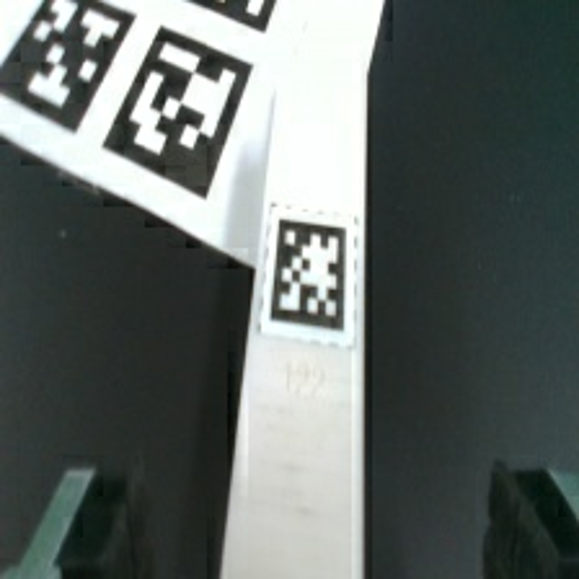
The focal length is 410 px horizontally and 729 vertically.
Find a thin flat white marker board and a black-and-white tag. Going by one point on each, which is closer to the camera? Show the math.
Thin flat white marker board: pixel (130, 78), depth ≈ 18.4 cm
Black-and-white tag: pixel (306, 324), depth ≈ 10.8 cm
Depths: 10.8 < 18.4
Answer: black-and-white tag
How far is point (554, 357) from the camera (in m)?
0.138
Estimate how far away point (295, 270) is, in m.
0.114
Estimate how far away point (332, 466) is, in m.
0.095
